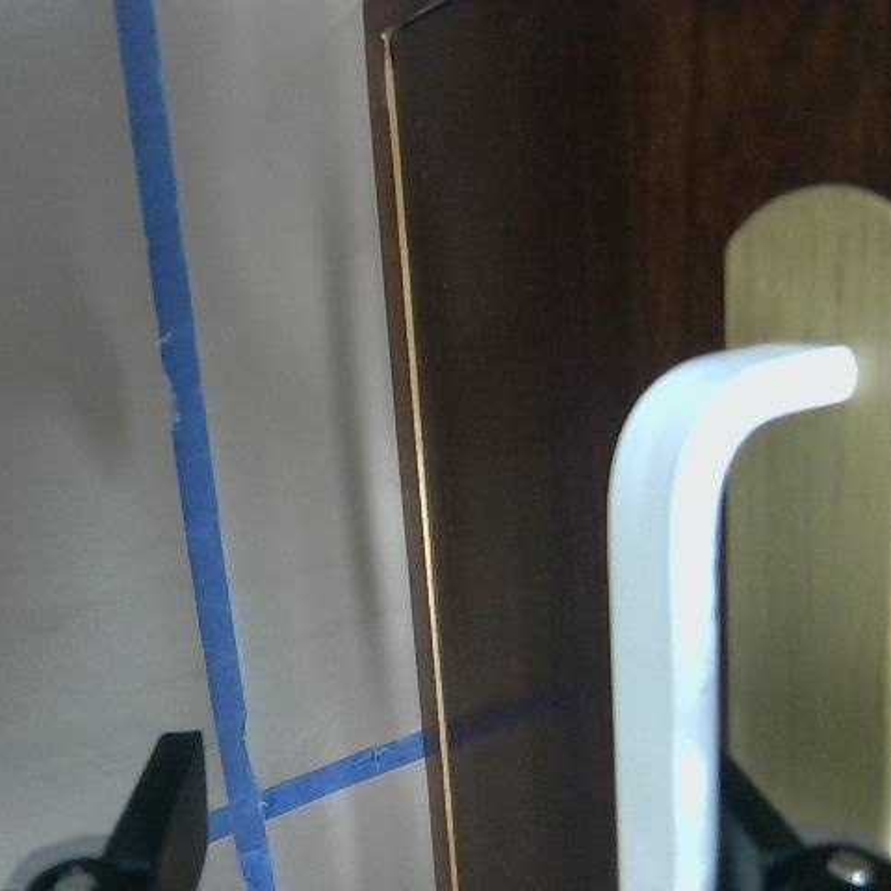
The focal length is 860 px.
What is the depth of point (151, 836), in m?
0.12
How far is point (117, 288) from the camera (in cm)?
22.7
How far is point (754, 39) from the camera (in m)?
0.13
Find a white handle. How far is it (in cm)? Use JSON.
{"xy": [669, 615], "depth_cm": 11.7}
